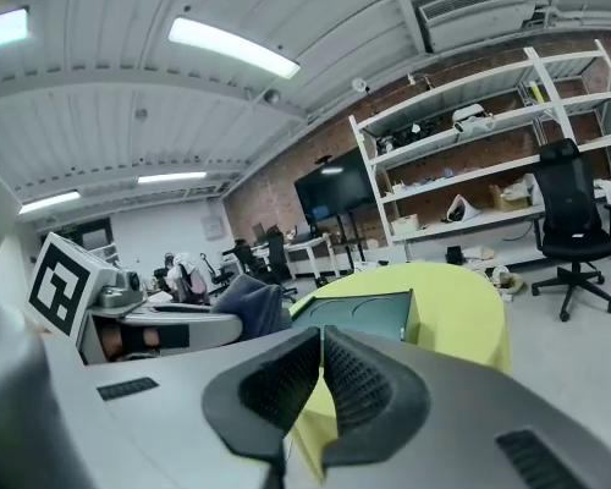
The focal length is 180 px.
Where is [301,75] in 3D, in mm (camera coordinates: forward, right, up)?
(1952, -104, 2262)

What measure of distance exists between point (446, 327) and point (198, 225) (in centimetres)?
598.3

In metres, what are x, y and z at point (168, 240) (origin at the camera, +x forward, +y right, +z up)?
(4.556, -3.802, 0.092)

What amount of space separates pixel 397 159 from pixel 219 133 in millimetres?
2906

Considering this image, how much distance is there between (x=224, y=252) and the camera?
5067mm

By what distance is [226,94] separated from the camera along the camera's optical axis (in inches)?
70.31

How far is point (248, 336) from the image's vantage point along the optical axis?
169 mm

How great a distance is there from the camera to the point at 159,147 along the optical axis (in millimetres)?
2485

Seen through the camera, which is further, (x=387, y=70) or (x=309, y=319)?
(x=387, y=70)

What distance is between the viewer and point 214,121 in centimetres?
244.1

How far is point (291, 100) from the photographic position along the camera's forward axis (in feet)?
8.145

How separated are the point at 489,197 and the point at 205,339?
2.710 m

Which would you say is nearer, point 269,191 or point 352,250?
point 352,250

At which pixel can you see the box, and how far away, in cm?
[357,313], 33.5 cm

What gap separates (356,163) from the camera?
2117 mm

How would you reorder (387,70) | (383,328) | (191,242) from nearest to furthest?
1. (383,328)
2. (387,70)
3. (191,242)

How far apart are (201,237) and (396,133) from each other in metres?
5.435

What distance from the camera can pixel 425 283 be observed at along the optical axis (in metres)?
0.488
